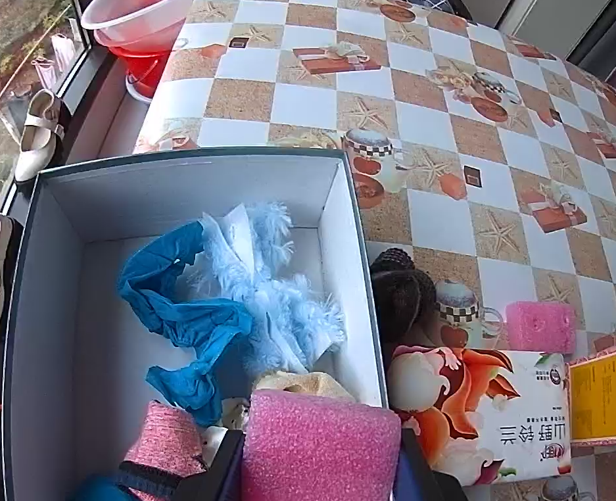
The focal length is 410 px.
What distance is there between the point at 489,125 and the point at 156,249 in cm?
39.3

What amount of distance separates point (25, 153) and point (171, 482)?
82.4cm

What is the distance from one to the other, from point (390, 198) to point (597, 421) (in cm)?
26.2

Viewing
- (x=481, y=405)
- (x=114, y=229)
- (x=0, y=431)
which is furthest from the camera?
(x=0, y=431)

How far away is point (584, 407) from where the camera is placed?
10.09 inches

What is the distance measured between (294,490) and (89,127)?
42.41 inches

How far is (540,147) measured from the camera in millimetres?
439

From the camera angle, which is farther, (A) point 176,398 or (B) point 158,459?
(A) point 176,398

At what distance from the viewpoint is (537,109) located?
47.8cm

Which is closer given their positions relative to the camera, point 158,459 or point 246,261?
point 158,459

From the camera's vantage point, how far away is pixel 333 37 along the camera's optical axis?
46.3cm

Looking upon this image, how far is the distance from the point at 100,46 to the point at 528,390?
1273 millimetres

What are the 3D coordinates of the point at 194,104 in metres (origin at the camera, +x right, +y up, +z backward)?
(-0.112, 0.153, -0.382)

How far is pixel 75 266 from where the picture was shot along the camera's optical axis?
10.87 inches

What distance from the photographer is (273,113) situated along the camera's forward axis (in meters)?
0.389

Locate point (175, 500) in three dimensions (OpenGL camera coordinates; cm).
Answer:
(-3.1, -5.5, -7.5)

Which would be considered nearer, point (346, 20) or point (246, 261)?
point (246, 261)

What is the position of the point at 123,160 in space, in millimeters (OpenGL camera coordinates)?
(-112, 60, -228)

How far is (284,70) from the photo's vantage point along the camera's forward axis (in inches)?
16.58

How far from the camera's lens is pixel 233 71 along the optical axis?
0.410 meters

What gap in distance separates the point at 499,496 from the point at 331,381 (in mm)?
185

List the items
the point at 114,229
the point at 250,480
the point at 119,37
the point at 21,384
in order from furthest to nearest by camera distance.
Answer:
the point at 119,37 → the point at 114,229 → the point at 21,384 → the point at 250,480

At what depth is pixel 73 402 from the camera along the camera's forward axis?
241 mm
